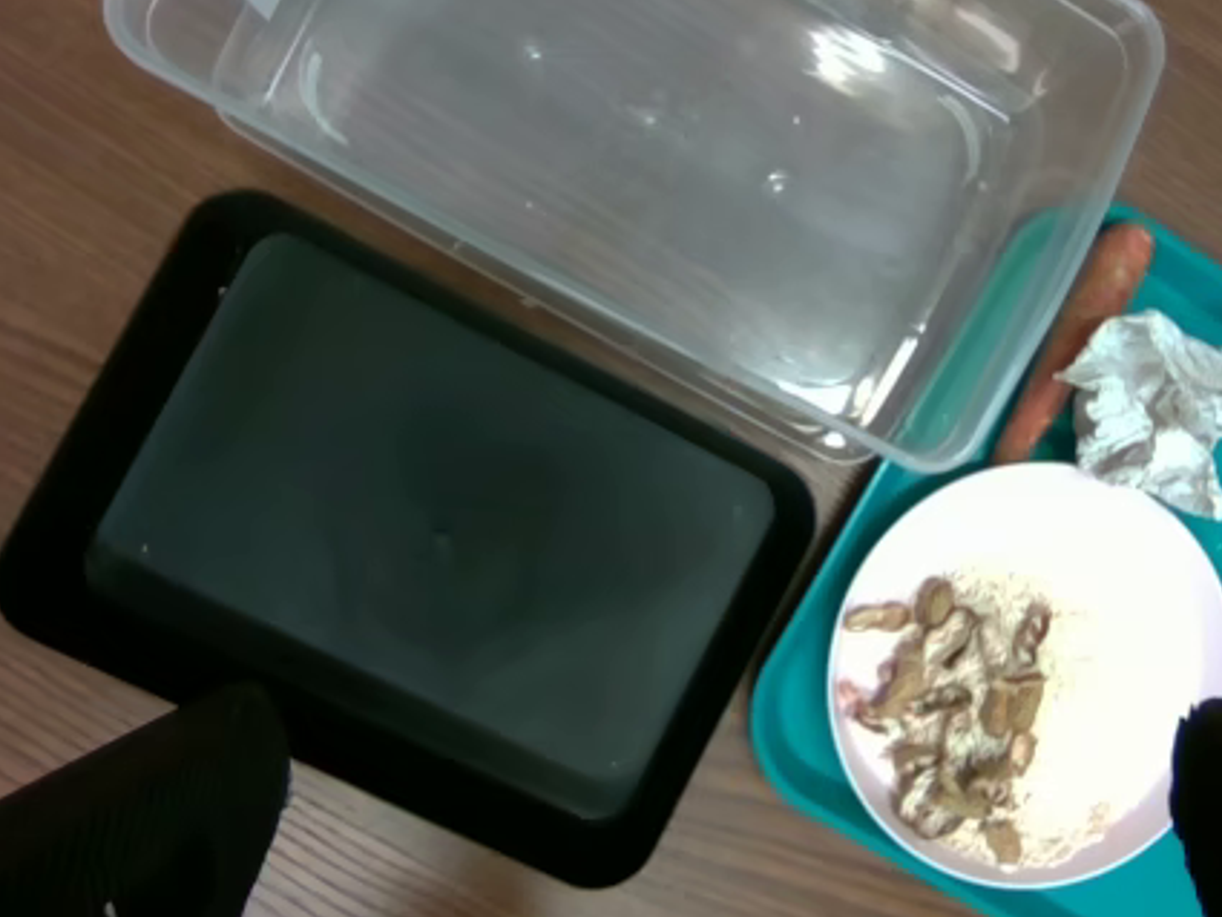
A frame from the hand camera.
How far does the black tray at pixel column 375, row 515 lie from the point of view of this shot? ~38.8 cm
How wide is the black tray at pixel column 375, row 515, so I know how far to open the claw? ~19.6 cm
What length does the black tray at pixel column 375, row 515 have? ~28.6 cm
